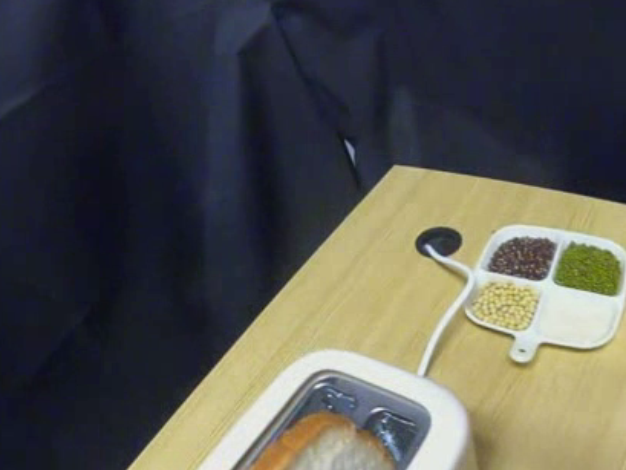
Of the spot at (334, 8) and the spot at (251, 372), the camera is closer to the spot at (251, 372).
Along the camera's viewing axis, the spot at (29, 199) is 69.7 centimeters out.
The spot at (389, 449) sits 22.6 centimeters from the camera.
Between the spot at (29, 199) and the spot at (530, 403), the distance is 74.4 centimeters.
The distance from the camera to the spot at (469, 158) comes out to 90.3 centimeters.
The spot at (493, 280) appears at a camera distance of 50.5 centimeters.
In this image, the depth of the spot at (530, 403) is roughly 39.1 centimeters.
